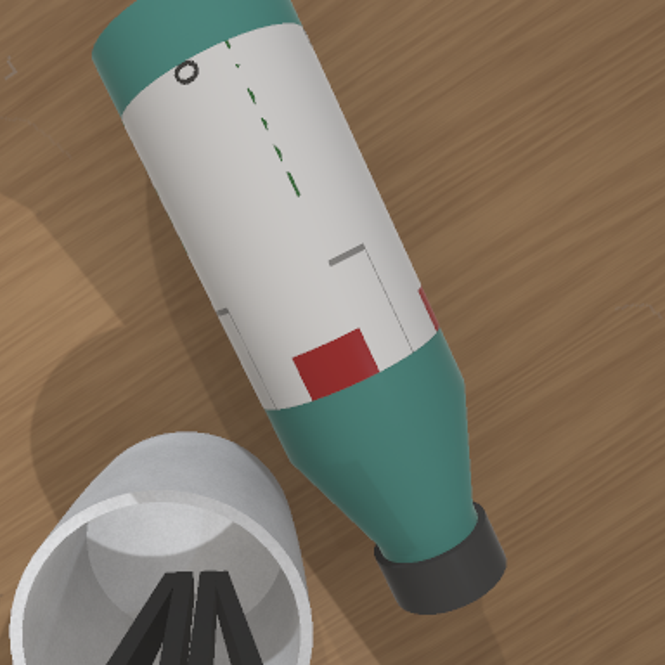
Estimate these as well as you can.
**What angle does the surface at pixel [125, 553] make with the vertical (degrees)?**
90°

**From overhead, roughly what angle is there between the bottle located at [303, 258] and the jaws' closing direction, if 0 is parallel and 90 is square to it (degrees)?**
65°

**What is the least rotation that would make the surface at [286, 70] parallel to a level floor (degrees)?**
35°

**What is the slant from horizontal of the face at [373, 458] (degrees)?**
22°

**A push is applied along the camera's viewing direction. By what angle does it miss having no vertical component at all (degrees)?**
81°

